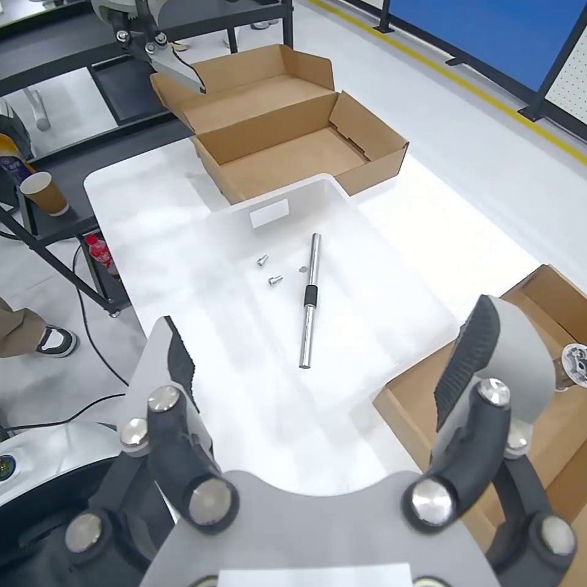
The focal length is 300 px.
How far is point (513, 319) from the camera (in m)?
0.087
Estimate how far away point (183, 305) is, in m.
0.427
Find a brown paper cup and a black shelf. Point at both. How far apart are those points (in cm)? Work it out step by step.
Brown paper cup: pixel (45, 192), depth: about 67.9 cm
Black shelf: pixel (67, 223), depth: about 72.1 cm
Gap across the image: about 7.5 cm
Depth gap = 72.1 - 67.9 = 4.2 cm
Straight-line distance = sqrt(gap across the image^2 + depth gap^2) = sqrt(7.5^2 + 4.2^2) = 8.6 cm
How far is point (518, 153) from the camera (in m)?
1.493
